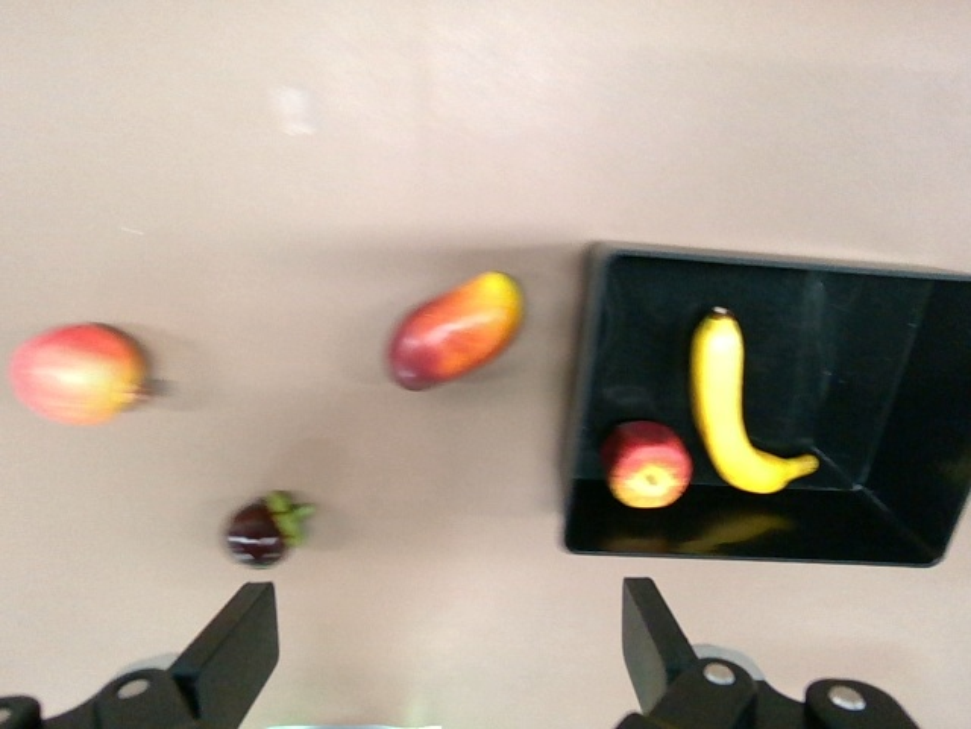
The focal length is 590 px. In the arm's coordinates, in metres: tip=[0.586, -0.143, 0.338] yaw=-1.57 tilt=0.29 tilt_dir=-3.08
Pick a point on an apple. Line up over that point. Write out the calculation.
Apple: at (645, 456)
Spot straight below the gripper: (467, 307)
Gap right in the image ≈ 0.141 m
Gap up in the image ≈ -0.125 m
Image right, in the arm's axes = (cos(yaw), sin(yaw)) = (cos(-1.57), sin(-1.57)) = (0.001, -1.000)
Image up, in the arm's axes = (-sin(yaw), cos(yaw)) = (1.000, 0.001)
Move = gap right * image right + gap up * image up = 0.141 * (0.001, -1.000) + (-0.125) * (1.000, 0.001) = (-0.125, -0.141) m
Target = tip + move = (0.586, -0.143) + (-0.125, -0.141) = (0.461, -0.284) m
Distance to move = sqrt((-0.125)^2 + (-0.141)^2) = 0.188 m
Already lined up (within 0.02 m)? 0.188 >= 0.02, so no
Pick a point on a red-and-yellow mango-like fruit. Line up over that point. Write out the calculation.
Red-and-yellow mango-like fruit: at (460, 330)
Spot straight below the gripper: (467, 307)
Gap right in the image ≈ -0.005 m
Gap up in the image ≈ -0.016 m
Image right, in the arm's axes = (cos(yaw), sin(yaw)) = (cos(-1.57), sin(-1.57)) = (0.001, -1.000)
Image up, in the arm's axes = (-sin(yaw), cos(yaw)) = (1.000, 0.001)
Move = gap right * image right + gap up * image up = -0.005 * (0.001, -1.000) + (-0.016) * (1.000, 0.001) = (-0.016, 0.005) m
Target = tip + move = (0.586, -0.143) + (-0.016, 0.005) = (0.570, -0.138) m
Distance to move = sqrt((-0.016)^2 + 0.005^2) = 0.017 m
Already lined up (within 0.02 m)? 0.017 < 0.02, so yes
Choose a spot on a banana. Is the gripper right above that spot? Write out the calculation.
Banana: at (756, 471)
Spot straight below the gripper: (467, 307)
Gap right in the image ≈ 0.248 m
Gap up in the image ≈ -0.156 m
Image right, in the arm's axes = (cos(yaw), sin(yaw)) = (cos(-1.57), sin(-1.57)) = (0.001, -1.000)
Image up, in the arm's axes = (-sin(yaw), cos(yaw)) = (1.000, 0.001)
Move = gap right * image right + gap up * image up = 0.248 * (0.001, -1.000) + (-0.156) * (1.000, 0.001) = (-0.156, -0.248) m
Target = tip + move = (0.586, -0.143) + (-0.156, -0.248) = (0.430, -0.391) m
Distance to move = sqrt((-0.156)^2 + (-0.248)^2) = 0.293 m
Lined up (within 0.02 m)? 0.293 >= 0.02, so no
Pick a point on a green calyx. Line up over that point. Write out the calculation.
Green calyx: at (289, 515)
Spot straight below the gripper: (467, 307)
Gap right in the image ≈ -0.168 m
Gap up in the image ≈ -0.197 m
Image right, in the arm's axes = (cos(yaw), sin(yaw)) = (cos(-1.57), sin(-1.57)) = (0.001, -1.000)
Image up, in the arm's axes = (-sin(yaw), cos(yaw)) = (1.000, 0.001)
Move = gap right * image right + gap up * image up = -0.168 * (0.001, -1.000) + (-0.197) * (1.000, 0.001) = (-0.197, 0.168) m
Target = tip + move = (0.586, -0.143) + (-0.197, 0.168) = (0.389, 0.025) m
Distance to move = sqrt((-0.197)^2 + 0.168^2) = 0.259 m
Already lined up (within 0.02 m)? 0.259 >= 0.02, so no
